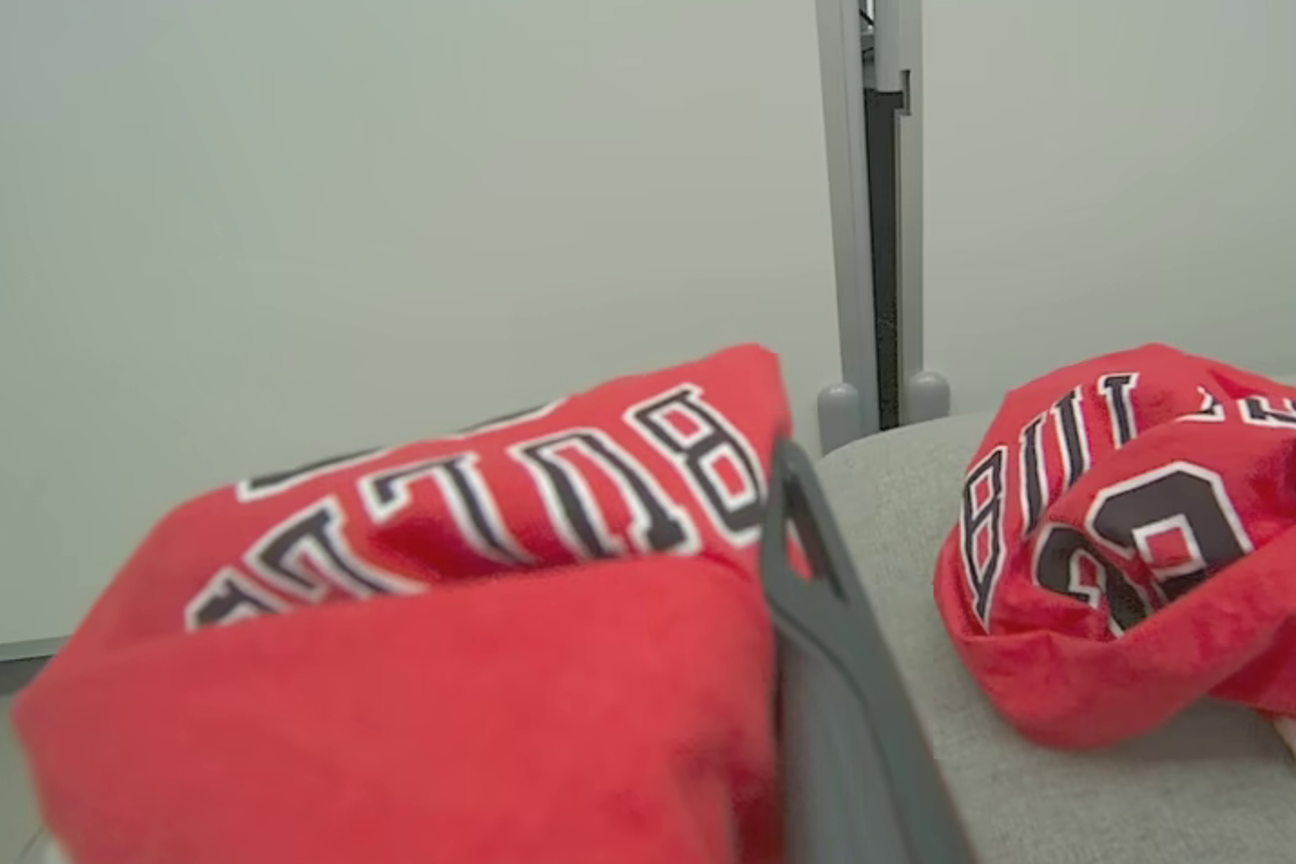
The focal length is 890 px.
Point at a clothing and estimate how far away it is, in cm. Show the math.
Pixel: (1215, 546)
Endpoints: (1256, 709), (1276, 382)
Size in the image = sqrt((1276 - 1256)^2 + (709 - 382)^2) = 328 px
Physical size ≈ 9.7 cm
Depth = focal length * physical size / size in the image = 890 * 9.7 / 328 = 26.3 cm
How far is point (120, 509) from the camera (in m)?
0.810
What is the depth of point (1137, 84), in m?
0.688
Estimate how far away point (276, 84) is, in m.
0.650
